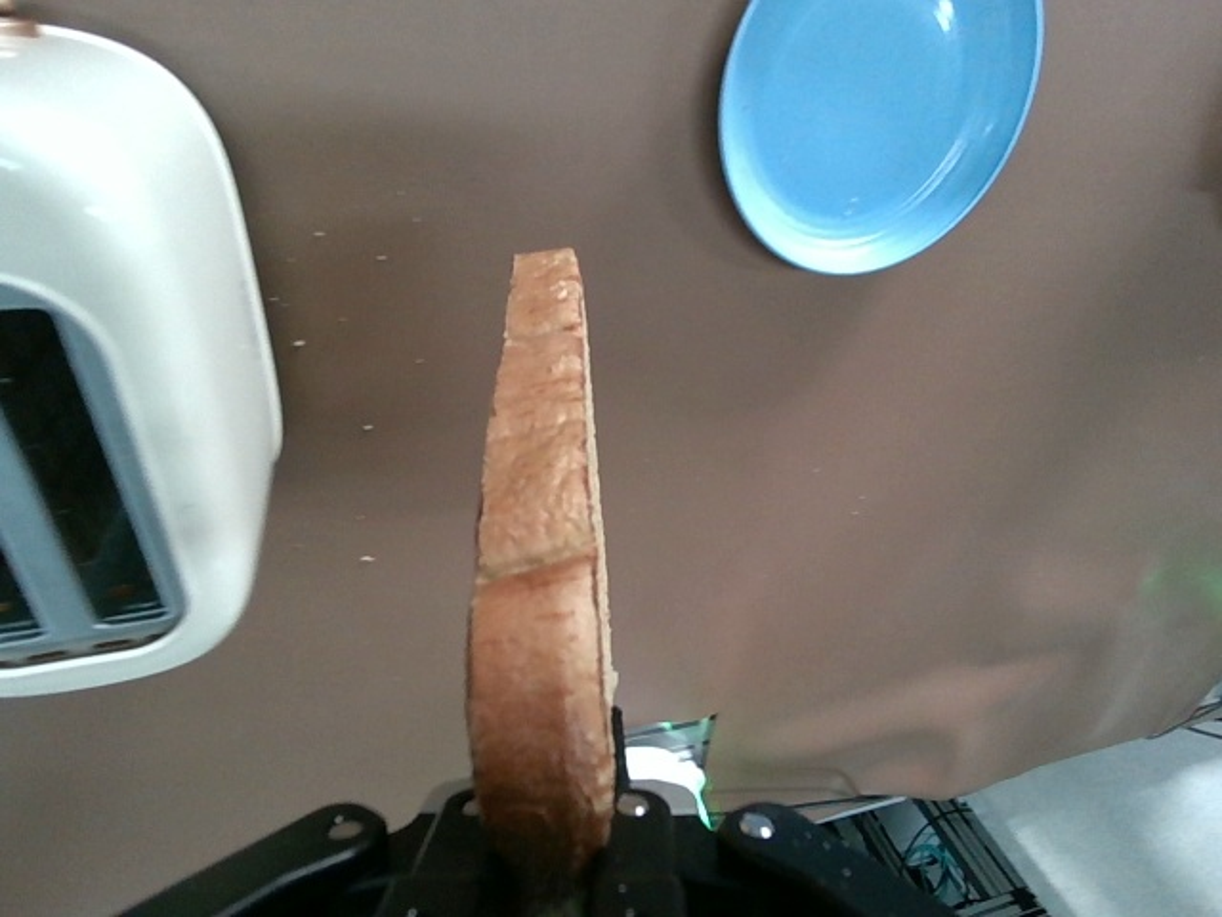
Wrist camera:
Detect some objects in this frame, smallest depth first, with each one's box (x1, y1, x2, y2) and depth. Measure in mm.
white toaster: [0, 19, 281, 695], 244 mm
blue plate: [720, 0, 1043, 273], 435 mm

